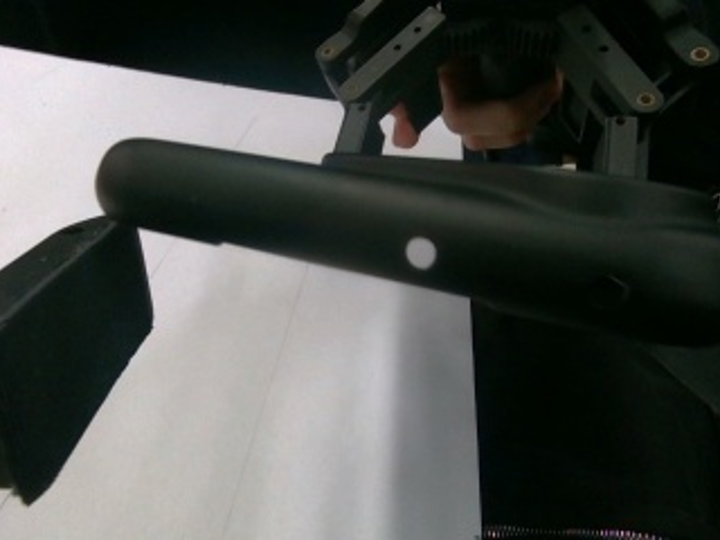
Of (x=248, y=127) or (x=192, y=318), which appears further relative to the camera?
(x=248, y=127)

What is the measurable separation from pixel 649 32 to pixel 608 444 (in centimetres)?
20.1

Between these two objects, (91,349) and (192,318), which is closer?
(91,349)

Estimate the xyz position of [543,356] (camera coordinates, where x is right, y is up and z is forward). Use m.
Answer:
(0.112, -0.053, 0.298)

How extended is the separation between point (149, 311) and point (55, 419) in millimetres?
26

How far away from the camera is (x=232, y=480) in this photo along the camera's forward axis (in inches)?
8.63

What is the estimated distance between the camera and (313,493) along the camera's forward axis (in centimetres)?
22.0

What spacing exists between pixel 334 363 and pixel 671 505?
0.182m

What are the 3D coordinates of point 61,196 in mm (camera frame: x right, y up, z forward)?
(-215, 53, 350)

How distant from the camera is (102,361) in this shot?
0.247 ft

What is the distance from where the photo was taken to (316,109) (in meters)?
0.494

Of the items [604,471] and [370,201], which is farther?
[604,471]

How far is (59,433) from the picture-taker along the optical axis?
0.218ft

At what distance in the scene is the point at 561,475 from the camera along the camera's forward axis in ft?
0.804

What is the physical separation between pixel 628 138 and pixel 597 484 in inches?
7.08

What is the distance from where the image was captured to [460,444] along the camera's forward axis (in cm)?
24.5

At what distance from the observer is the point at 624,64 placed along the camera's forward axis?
0.154 metres

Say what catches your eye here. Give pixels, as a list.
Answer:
- case (424, 235)
